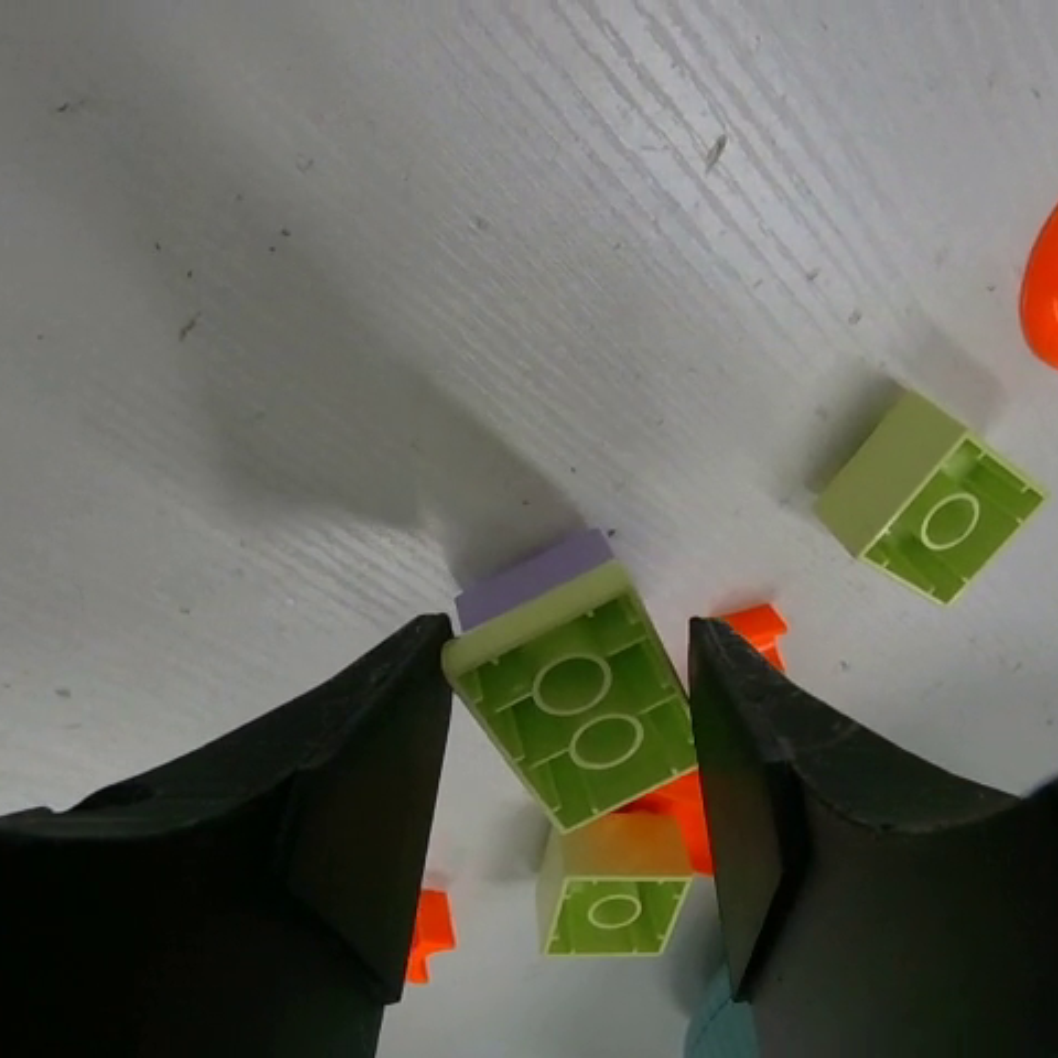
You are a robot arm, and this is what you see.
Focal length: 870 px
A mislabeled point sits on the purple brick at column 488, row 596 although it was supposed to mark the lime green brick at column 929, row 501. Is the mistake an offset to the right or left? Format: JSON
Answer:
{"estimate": "left"}
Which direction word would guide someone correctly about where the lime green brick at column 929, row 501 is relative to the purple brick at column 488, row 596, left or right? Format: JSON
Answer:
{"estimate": "right"}
